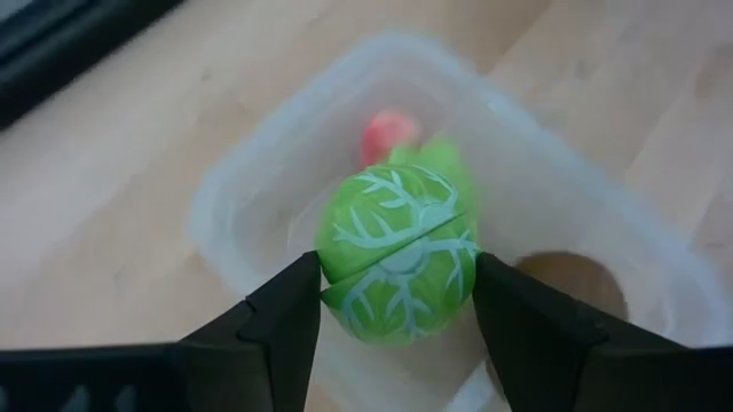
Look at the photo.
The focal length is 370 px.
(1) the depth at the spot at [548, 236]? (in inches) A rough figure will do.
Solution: 7
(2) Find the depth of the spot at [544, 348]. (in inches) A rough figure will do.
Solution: 3
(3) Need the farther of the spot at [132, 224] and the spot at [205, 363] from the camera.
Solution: spot at [132, 224]
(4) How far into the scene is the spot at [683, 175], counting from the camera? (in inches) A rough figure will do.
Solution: 8
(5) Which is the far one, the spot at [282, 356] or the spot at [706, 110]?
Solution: spot at [706, 110]
